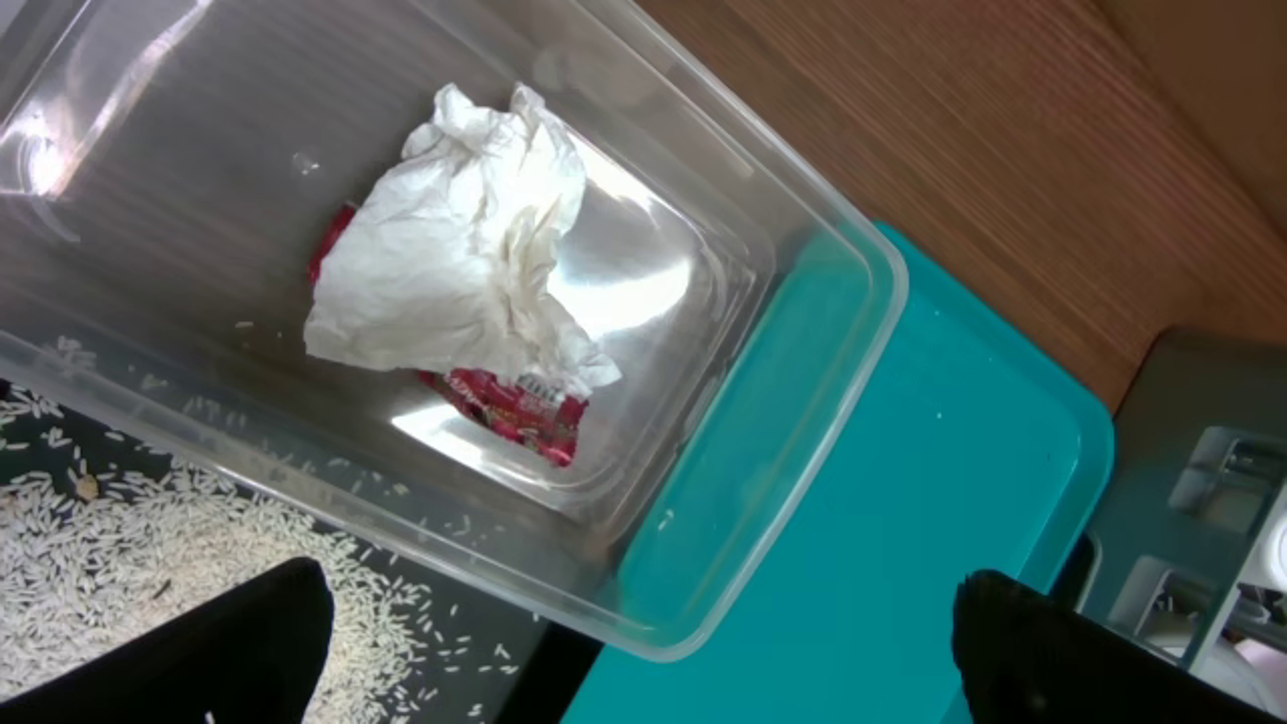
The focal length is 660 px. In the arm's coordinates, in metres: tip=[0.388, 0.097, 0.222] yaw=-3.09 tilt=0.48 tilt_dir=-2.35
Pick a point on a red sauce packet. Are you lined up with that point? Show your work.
Red sauce packet: at (525, 411)
Going straight down, the gripper lands at: (484, 387)
Offset right in the picture ≈ 0.017 m
Offset up in the picture ≈ -0.012 m
Picture right, in the arm's axes = (cos(yaw), sin(yaw)) = (cos(-3.09), sin(-3.09)) = (-0.999, -0.052)
Picture up, in the arm's axes = (-sin(yaw), cos(yaw)) = (0.052, -0.999)
Move = offset right * picture right + offset up * picture up = 0.017 * (-0.999, -0.052) + (-0.012) * (0.052, -0.999) = (-0.018, 0.011) m
Goal = tip + move = (0.388, 0.097) + (-0.018, 0.011) = (0.370, 0.108) m
Distance to move = sqrt((-0.018)^2 + 0.011^2) = 0.021 m
Lined up (within 0.02 m)? 0.021 >= 0.02, so no
